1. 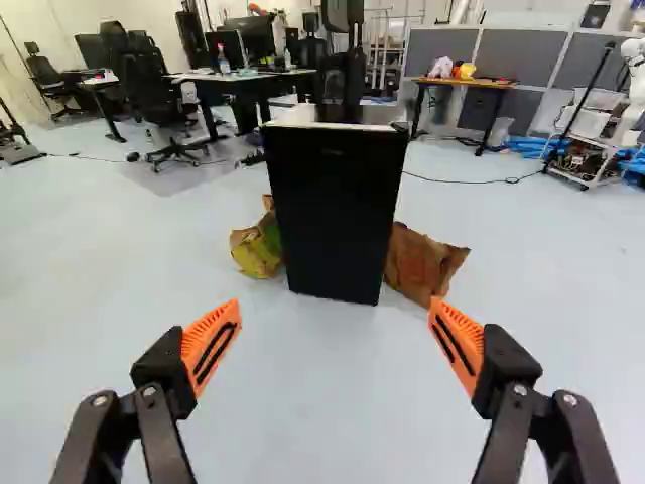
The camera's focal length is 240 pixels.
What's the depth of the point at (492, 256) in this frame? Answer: 1.423 meters
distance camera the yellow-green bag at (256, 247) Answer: 1.242 meters
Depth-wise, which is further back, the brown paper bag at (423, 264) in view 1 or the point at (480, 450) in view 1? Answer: the brown paper bag at (423, 264) in view 1
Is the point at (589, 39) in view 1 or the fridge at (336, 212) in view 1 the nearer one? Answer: the fridge at (336, 212) in view 1
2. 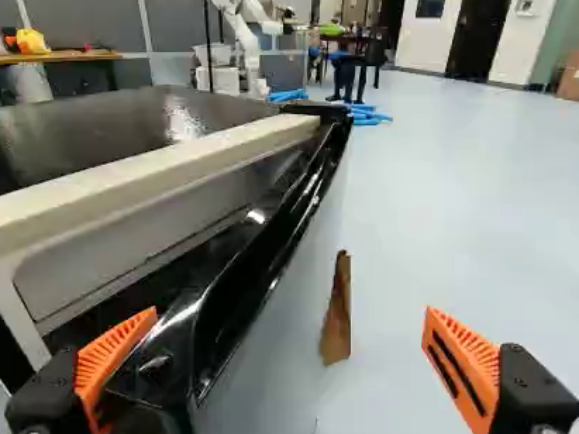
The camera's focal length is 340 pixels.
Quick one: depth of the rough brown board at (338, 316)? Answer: 0.989 meters
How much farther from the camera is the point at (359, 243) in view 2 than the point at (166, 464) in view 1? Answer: 1.548 meters
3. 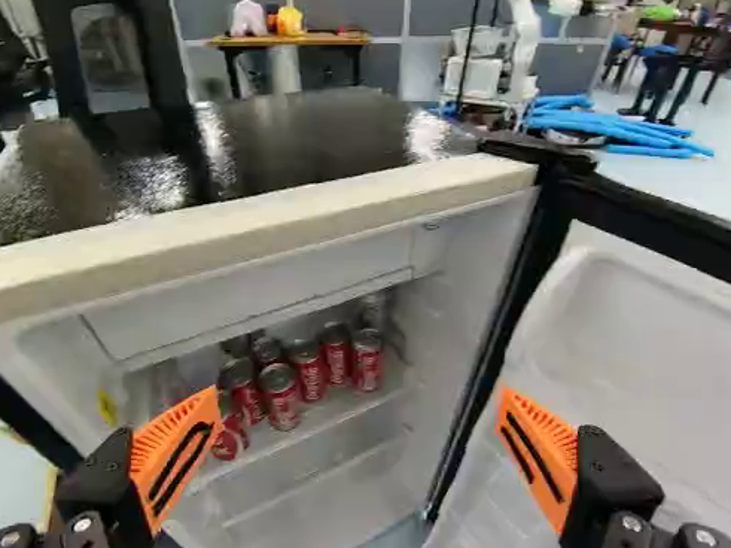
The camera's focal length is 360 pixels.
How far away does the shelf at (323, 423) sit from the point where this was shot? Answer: 0.537 meters
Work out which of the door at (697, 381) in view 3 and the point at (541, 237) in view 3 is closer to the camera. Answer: the door at (697, 381) in view 3
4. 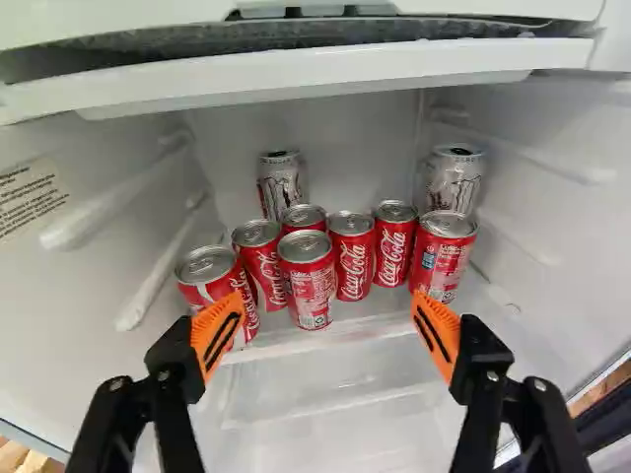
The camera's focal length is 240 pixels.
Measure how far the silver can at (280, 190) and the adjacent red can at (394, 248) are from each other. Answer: 0.166 meters
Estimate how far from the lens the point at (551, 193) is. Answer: 0.217 meters
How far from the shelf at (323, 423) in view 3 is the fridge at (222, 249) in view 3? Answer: 0.408 meters
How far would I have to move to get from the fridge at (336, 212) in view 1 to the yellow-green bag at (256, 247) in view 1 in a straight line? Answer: 0.562 meters
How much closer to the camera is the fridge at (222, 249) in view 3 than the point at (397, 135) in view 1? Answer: 0.462 meters
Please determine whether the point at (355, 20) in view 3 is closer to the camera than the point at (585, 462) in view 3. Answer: no
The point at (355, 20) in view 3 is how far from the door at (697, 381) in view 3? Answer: 3.130 meters
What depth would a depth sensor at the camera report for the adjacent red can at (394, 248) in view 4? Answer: 0.274 meters
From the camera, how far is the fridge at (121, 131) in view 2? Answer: 0.383 meters
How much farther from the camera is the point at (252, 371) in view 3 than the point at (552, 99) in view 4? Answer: 0.302 meters
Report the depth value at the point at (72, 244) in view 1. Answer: 1.550 meters
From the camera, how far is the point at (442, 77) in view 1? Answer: 2.676 meters
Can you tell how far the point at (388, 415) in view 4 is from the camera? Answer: 0.492 meters
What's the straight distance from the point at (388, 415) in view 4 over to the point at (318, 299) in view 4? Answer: 0.419 meters
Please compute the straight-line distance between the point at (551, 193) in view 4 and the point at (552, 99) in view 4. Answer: 0.083 meters
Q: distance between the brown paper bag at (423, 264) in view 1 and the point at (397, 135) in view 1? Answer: 0.646 meters
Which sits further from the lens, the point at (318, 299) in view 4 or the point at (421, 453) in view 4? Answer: the point at (421, 453) in view 4
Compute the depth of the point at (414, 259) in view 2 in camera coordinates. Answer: 1.516 meters
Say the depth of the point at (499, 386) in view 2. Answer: 0.113 meters
